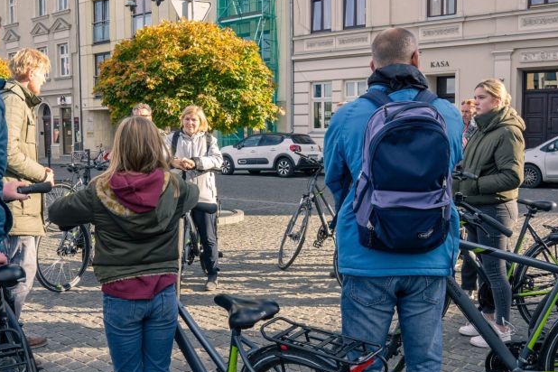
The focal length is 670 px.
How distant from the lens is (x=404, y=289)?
286 centimetres

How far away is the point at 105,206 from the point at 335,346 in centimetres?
117

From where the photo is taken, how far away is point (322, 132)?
2529 centimetres

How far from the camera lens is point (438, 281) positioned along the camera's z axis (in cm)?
290

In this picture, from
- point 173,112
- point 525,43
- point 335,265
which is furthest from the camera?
point 525,43

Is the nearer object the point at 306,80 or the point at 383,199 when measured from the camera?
the point at 383,199

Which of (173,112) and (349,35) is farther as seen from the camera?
(349,35)

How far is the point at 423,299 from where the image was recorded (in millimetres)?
2882

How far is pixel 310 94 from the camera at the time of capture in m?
26.3

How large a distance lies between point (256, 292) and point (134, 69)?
6805 mm

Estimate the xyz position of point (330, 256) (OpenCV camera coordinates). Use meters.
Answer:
(0.65, 0.89, 8.45)

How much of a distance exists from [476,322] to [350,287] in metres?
0.96

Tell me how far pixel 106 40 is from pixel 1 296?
108ft

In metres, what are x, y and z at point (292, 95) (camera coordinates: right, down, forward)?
(0.51, -3.63, 26.77)

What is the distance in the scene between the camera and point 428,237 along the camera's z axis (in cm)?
271

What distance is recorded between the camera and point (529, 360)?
3.70m

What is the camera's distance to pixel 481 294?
5.31 meters

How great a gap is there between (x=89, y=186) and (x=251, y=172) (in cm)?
2047

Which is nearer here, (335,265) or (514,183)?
(514,183)

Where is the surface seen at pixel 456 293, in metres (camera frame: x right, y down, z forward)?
(0.92, 0.56, 3.53)

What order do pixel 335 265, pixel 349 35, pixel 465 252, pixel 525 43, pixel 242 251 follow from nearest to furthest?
pixel 465 252
pixel 335 265
pixel 242 251
pixel 525 43
pixel 349 35

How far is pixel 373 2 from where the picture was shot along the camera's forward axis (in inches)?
944

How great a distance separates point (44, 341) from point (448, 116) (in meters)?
3.66
